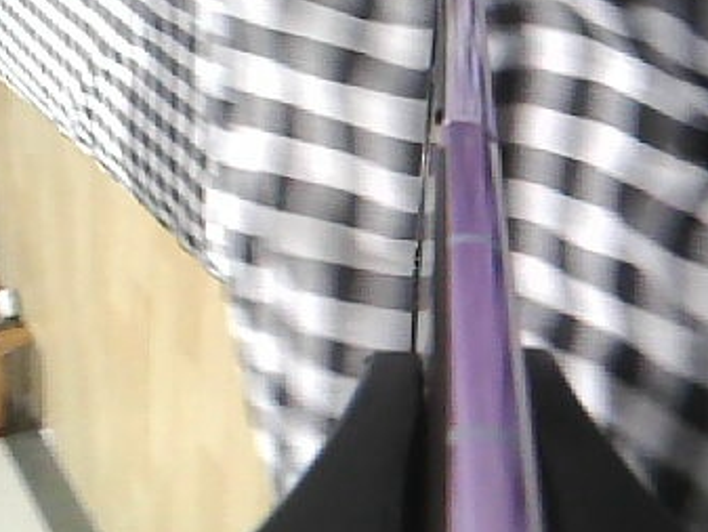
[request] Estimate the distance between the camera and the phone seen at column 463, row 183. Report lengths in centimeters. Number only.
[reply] 12.8
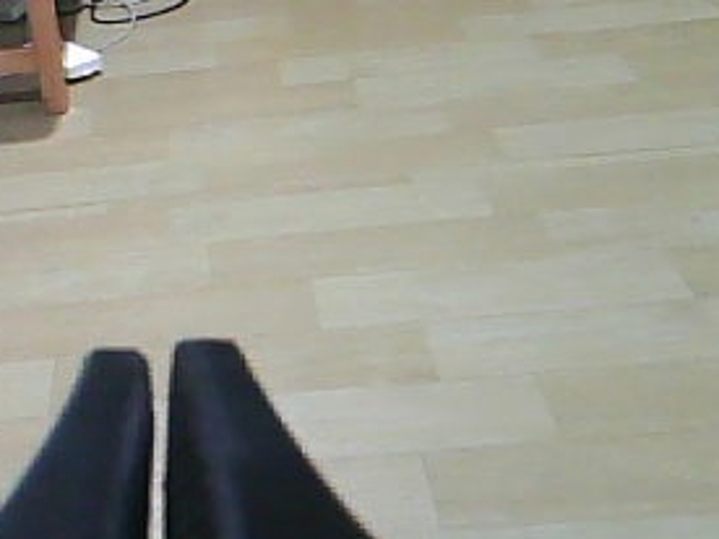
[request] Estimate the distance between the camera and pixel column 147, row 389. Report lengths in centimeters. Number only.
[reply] 10.5
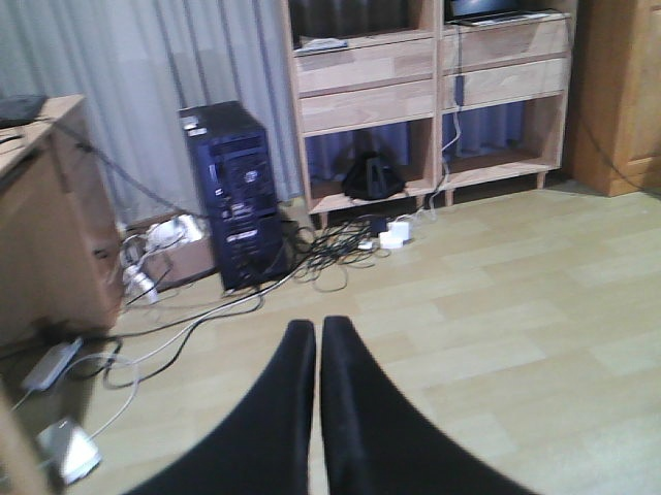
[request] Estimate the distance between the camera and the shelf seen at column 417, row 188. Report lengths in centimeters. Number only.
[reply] 232.4
